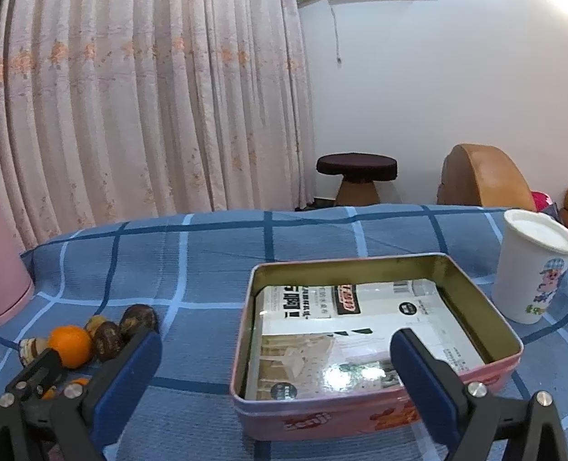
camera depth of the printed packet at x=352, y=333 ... 0.23 m
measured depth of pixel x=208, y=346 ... 0.23 m
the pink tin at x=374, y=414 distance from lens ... 0.13 m
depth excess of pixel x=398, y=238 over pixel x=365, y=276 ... 0.04 m
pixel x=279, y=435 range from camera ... 0.14 m
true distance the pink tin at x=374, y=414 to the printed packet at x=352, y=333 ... 0.10 m
